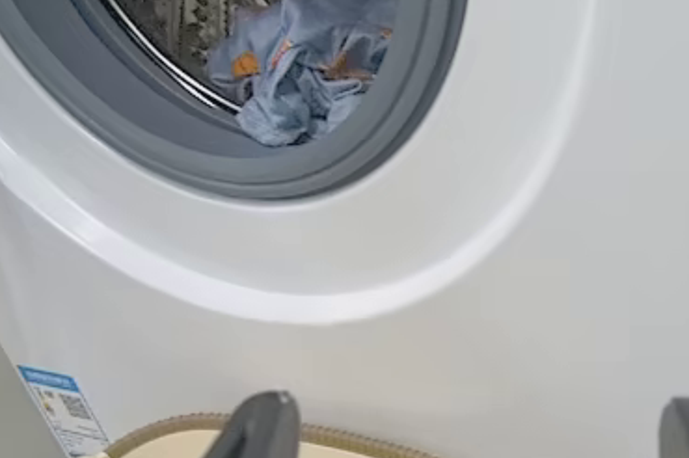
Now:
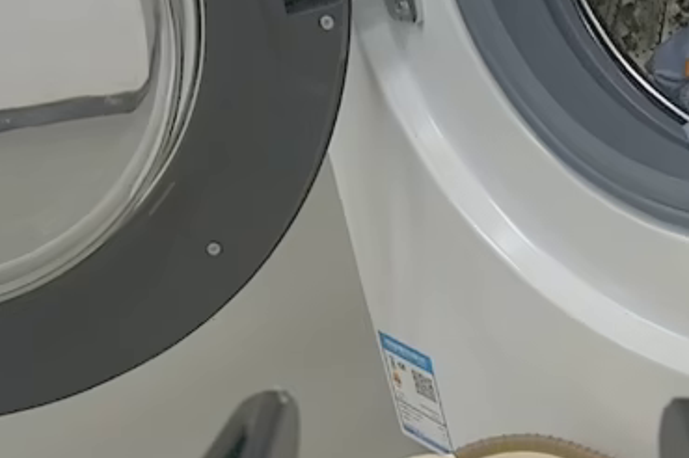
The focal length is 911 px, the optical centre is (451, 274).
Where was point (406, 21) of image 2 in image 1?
out of view
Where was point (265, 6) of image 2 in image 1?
out of view
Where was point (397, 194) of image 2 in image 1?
out of view
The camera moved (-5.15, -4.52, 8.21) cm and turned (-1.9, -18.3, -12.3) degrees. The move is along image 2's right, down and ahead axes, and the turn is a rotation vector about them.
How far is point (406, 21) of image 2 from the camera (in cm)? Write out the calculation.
Same point in image 1: out of view, so can't triangulate
Depth ≈ 54.5 cm
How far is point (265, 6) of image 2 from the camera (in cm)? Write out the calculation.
Same point in image 1: out of view, so can't triangulate
Depth ≈ 48.8 cm
